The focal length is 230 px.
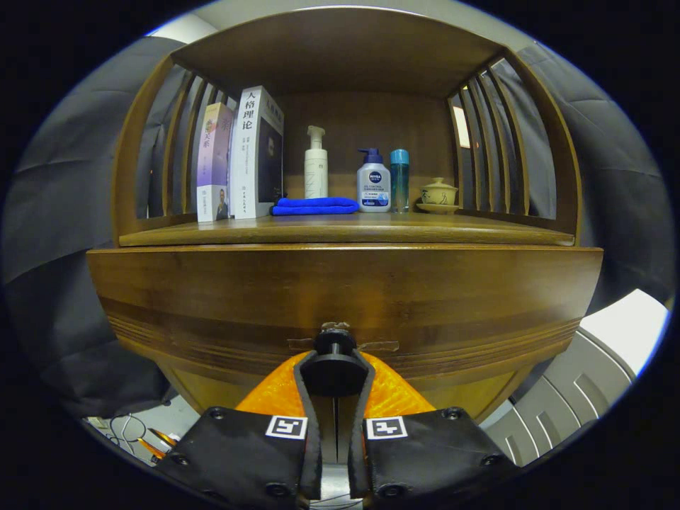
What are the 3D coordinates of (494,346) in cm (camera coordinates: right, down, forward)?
(13.4, 8.9, 15.2)

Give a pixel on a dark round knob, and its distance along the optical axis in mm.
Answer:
[334, 342], 138 mm

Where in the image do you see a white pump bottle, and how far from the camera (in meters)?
(315, 166), 0.390 meters

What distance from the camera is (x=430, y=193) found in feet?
1.35

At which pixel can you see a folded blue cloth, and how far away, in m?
[314,206], 0.354 m

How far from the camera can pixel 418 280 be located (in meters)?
0.14

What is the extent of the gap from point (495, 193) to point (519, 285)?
0.920ft

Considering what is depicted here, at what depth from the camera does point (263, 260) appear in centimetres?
13.8

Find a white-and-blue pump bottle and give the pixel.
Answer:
(373, 184)

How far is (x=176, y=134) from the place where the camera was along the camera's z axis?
0.845 feet

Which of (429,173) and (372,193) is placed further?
(429,173)

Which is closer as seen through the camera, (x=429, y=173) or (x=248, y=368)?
(x=248, y=368)

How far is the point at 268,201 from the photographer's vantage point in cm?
37.3

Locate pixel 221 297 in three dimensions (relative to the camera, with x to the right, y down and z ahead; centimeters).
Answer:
(-8.5, 3.4, 14.8)

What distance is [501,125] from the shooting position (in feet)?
0.84

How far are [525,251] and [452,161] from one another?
1.441 ft

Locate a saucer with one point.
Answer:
(438, 207)

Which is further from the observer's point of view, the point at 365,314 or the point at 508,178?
the point at 508,178

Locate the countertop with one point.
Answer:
[341, 228]

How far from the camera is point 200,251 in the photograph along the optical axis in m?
0.14

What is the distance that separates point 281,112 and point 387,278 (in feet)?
1.55

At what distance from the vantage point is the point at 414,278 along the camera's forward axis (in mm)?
137

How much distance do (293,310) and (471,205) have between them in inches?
17.40
